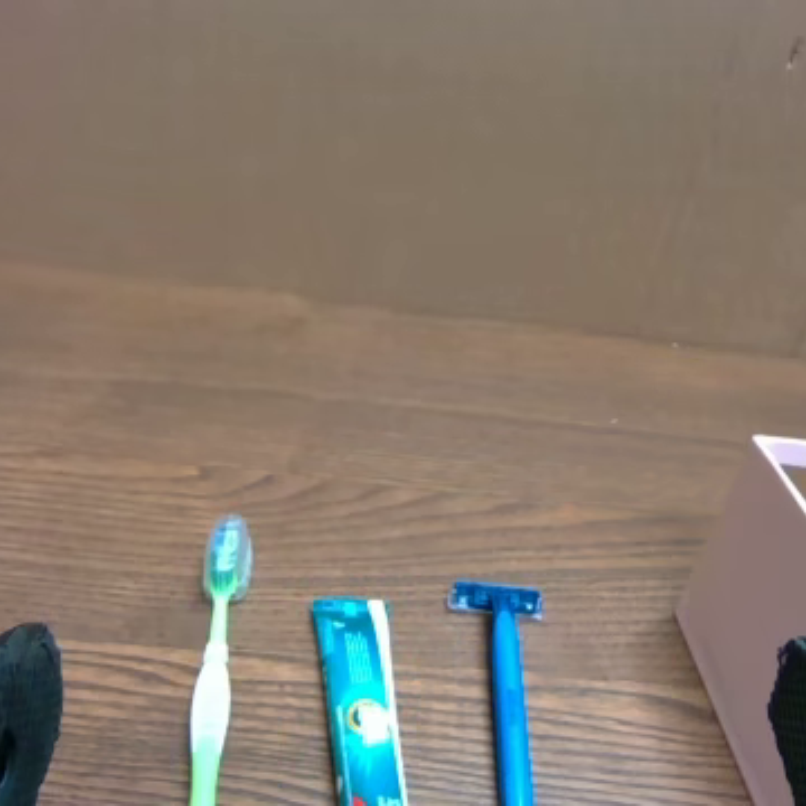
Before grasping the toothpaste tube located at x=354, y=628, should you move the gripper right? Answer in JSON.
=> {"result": false}
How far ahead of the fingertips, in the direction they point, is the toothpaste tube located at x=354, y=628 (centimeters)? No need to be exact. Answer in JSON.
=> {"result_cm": 16}
